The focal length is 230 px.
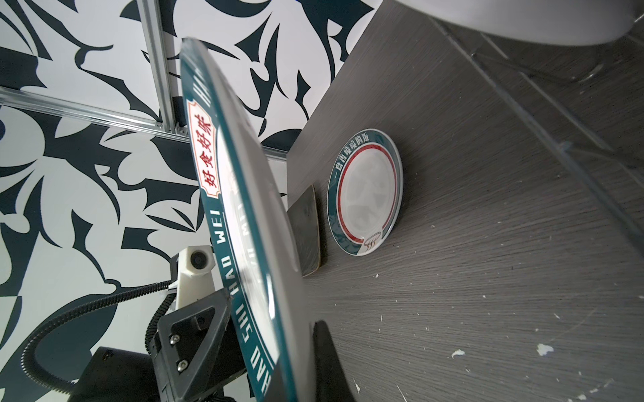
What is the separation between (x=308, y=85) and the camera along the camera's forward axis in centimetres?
62.7

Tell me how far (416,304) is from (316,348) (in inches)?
10.33

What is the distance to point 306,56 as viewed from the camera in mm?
551

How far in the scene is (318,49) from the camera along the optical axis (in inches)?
21.18

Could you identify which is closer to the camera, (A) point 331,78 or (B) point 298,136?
(A) point 331,78

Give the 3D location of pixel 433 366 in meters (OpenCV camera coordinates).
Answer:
(0.143, 0.174, 0.257)

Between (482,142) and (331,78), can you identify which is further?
(331,78)

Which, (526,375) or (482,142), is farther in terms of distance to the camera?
(482,142)

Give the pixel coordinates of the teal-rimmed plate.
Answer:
(244,208)

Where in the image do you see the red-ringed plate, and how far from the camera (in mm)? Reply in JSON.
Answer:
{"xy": [366, 191], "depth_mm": 392}

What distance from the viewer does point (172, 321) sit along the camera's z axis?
19.2cm

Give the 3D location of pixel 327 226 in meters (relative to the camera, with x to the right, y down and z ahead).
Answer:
(0.045, 0.049, 0.519)

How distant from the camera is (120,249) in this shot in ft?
1.991

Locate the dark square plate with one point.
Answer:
(306, 229)

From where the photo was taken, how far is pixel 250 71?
0.586 metres

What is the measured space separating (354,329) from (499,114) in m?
0.352

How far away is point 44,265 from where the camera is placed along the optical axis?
1.756ft

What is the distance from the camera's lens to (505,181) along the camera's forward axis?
21.2 cm

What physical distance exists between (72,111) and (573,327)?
1.046m

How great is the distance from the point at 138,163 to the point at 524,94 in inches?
34.13
